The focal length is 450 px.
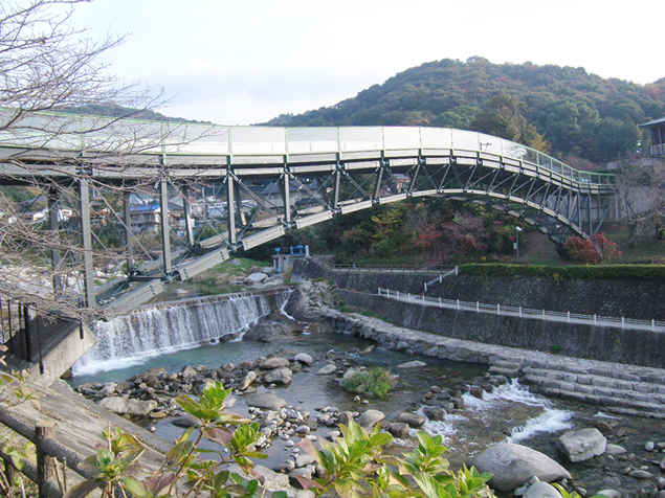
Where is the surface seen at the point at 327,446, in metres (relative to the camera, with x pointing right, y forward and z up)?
(-0.03, 2.16, -0.95)

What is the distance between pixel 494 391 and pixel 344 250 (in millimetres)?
21485

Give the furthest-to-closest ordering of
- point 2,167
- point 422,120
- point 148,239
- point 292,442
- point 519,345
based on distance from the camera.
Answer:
point 422,120 → point 148,239 → point 519,345 → point 292,442 → point 2,167

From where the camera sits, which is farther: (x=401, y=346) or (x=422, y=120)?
(x=422, y=120)

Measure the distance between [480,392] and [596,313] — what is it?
269 inches

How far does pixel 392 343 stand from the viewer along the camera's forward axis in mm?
19250

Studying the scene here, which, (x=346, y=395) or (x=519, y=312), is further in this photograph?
(x=519, y=312)

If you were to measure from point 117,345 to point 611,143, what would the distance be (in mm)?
46622

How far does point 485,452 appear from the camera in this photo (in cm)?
909

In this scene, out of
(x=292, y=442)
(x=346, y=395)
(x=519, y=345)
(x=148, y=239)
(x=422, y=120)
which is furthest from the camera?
(x=422, y=120)

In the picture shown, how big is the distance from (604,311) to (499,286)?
444 centimetres

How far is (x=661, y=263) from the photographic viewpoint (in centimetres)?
2105

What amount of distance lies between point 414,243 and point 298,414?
62.4 ft

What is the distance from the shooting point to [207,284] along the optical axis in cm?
3609

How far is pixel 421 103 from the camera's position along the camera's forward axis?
63000mm

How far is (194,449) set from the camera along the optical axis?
7.08 feet

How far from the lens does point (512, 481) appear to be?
8.37 m

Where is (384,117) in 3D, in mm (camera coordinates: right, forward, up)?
(7183, 61312, 18029)

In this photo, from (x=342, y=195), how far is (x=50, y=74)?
99.8 ft

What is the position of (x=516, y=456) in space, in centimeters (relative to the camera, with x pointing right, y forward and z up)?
(359, 871, -405)

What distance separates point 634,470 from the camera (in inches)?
341

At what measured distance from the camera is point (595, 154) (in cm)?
4444

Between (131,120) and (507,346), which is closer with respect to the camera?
(131,120)
